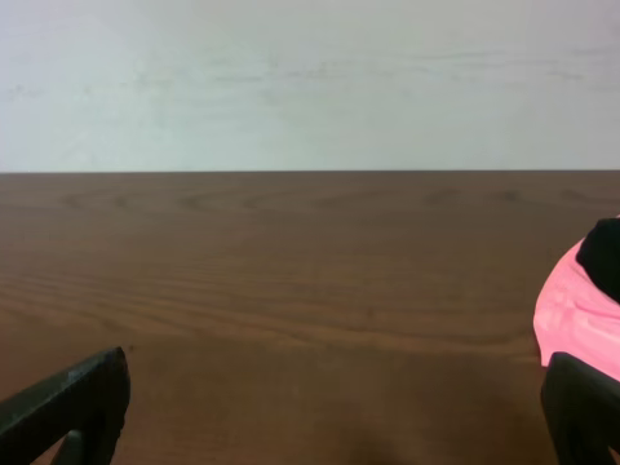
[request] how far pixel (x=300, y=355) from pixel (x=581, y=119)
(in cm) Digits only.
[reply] 47.1
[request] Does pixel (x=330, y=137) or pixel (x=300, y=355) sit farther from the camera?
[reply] pixel (x=330, y=137)
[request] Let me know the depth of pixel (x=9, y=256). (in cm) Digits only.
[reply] 50.5
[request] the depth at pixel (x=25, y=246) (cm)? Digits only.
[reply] 52.4
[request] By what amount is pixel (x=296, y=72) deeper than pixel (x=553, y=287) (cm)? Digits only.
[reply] 20.9
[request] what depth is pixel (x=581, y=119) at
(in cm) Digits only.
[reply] 51.4
